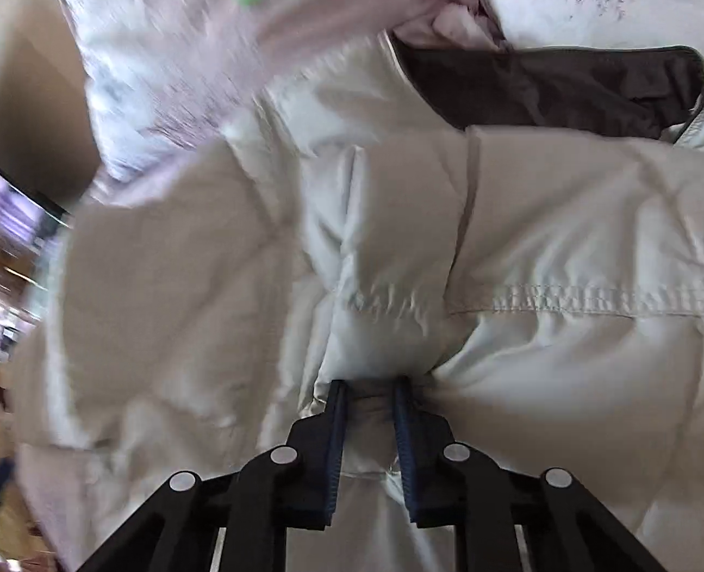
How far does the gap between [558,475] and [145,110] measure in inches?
13.78

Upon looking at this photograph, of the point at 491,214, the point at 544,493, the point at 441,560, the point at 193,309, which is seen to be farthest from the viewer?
the point at 193,309

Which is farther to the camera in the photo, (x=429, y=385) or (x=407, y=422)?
(x=429, y=385)

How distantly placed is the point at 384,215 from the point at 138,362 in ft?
0.523

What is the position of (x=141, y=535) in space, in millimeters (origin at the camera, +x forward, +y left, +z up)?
(46, 47, -53)

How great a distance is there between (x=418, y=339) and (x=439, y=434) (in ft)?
0.125

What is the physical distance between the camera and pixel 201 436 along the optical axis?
0.435 feet

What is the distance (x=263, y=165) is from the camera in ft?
0.628

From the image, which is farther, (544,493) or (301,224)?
(301,224)

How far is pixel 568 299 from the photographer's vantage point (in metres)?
0.107

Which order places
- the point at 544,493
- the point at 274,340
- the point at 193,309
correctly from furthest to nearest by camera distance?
the point at 193,309
the point at 274,340
the point at 544,493

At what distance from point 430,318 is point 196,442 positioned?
119 mm

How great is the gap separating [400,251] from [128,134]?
0.310 meters

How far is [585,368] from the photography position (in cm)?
9.8

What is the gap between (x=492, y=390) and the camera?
0.110 m

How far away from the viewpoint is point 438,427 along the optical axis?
0.087m

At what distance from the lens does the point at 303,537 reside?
0.098 metres

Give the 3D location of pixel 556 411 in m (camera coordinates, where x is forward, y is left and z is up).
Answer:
(0.096, -0.073, -0.044)

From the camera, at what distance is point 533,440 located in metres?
0.096

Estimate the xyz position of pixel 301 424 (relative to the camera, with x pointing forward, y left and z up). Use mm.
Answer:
(92, 15, -41)

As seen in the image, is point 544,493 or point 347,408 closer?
point 544,493

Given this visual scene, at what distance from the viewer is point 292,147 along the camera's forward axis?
183 millimetres

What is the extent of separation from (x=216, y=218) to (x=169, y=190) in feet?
0.224
